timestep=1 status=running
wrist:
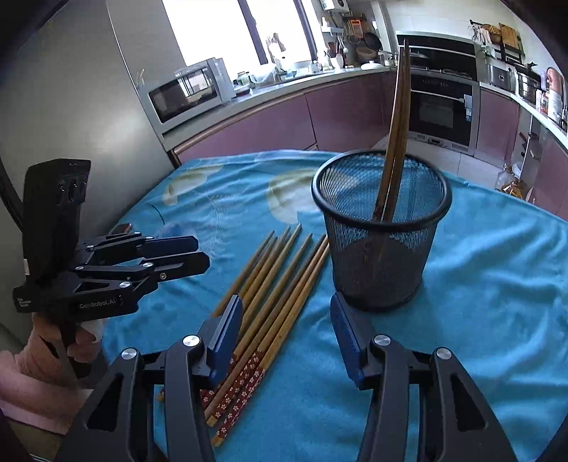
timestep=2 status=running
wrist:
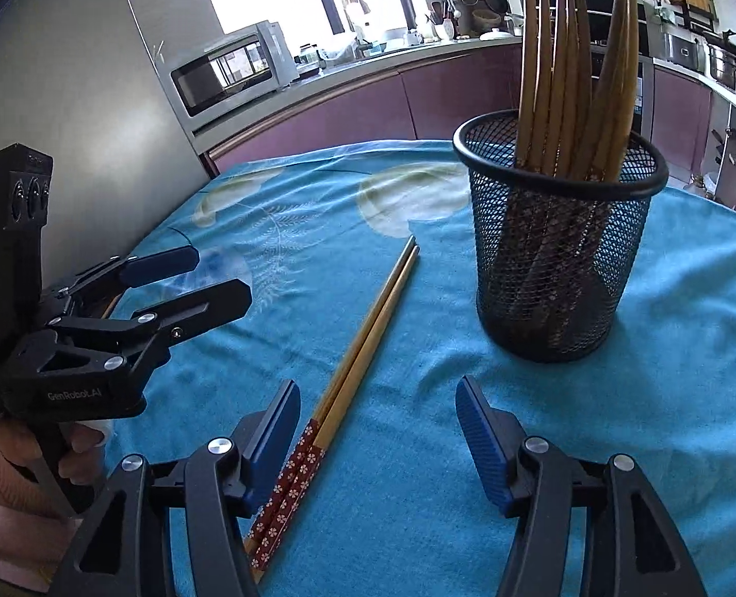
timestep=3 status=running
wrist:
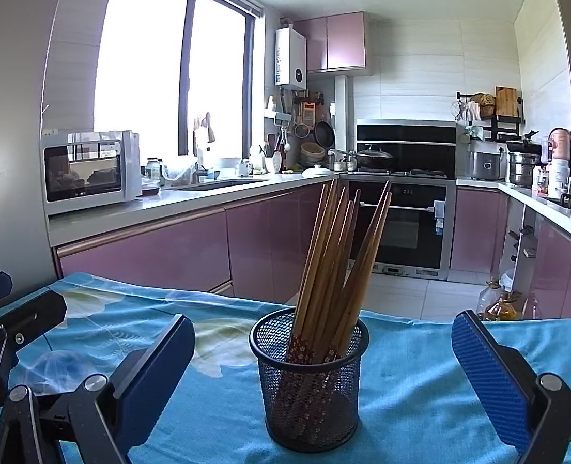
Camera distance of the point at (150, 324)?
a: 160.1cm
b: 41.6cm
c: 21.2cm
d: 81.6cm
b
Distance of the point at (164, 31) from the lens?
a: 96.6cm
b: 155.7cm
b
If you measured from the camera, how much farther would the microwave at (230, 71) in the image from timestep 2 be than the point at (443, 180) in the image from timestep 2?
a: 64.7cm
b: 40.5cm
b
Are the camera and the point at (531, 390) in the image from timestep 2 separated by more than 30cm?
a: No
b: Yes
a
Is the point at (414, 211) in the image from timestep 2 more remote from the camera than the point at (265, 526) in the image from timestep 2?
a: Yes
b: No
a
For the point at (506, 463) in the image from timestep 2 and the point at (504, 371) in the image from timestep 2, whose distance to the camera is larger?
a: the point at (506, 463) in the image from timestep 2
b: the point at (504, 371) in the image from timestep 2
b
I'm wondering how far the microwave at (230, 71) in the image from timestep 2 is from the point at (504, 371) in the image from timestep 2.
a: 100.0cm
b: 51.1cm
a
